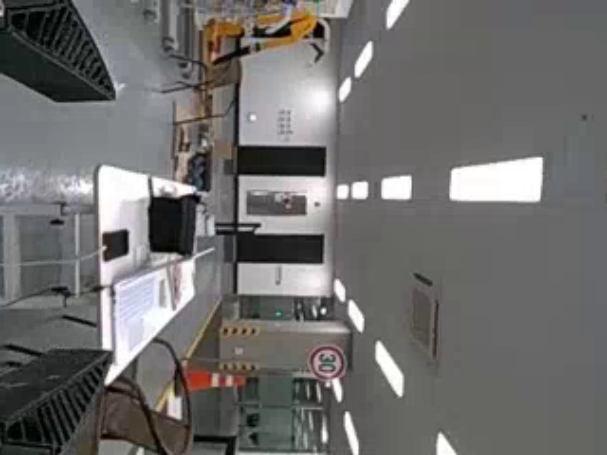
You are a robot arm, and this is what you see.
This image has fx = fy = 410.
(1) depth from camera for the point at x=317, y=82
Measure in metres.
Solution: 8.92m.
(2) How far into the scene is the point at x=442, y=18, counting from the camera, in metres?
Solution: 3.92m.
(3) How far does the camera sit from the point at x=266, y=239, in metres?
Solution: 9.04m.
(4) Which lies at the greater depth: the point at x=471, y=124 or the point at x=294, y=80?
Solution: The point at x=294, y=80.
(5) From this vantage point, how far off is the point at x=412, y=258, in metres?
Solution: 4.67m.
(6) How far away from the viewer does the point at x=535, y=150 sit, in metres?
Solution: 2.59m.
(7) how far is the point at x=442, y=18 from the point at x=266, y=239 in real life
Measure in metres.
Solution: 5.97m.
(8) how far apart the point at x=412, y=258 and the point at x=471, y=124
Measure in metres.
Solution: 1.75m.
